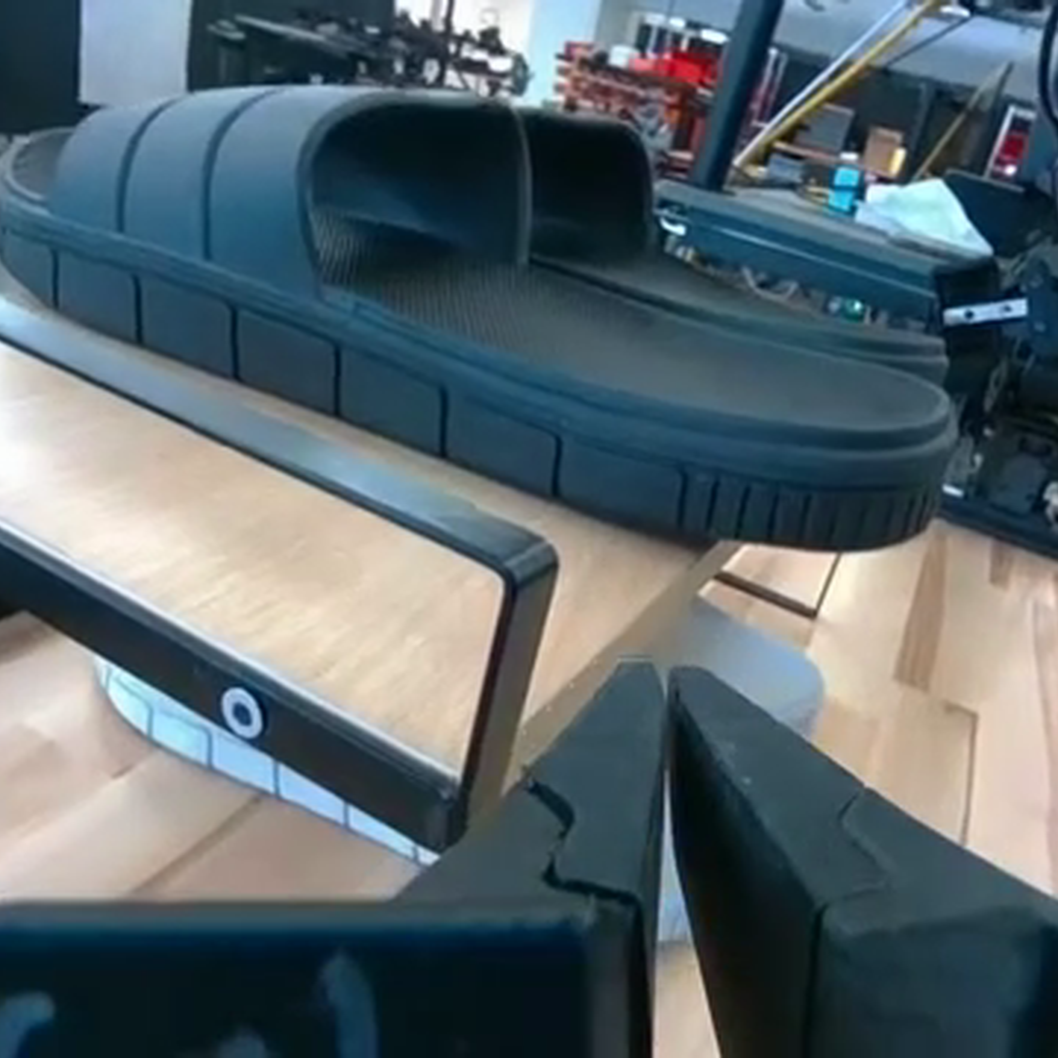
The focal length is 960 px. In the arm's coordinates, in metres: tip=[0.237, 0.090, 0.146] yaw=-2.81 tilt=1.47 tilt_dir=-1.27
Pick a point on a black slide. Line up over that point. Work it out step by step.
Black slide: at (271, 230)
Going straight down, the gripper lands: below the picture
Gap right in the picture: about -0.083 m
Gap up in the picture: about 0.126 m
Picture right, in the arm's axes = (cos(yaw), sin(yaw)) = (cos(-2.81), sin(-2.81)) = (-0.946, -0.326)
Picture up, in the arm's axes = (-sin(yaw), cos(yaw)) = (0.326, -0.946)
Move = gap right * picture right + gap up * picture up = -0.083 * (-0.946, -0.326) + 0.126 * (0.326, -0.946) = (0.120, -0.092) m
Target = tip + move = (0.237, 0.090) + (0.120, -0.092) = (0.357, -0.002) m
Length of the move = sqrt(0.120^2 + (-0.092)^2) = 0.151 m
Lined up to begin with (within 0.02 m)? 0.151 >= 0.02, so no
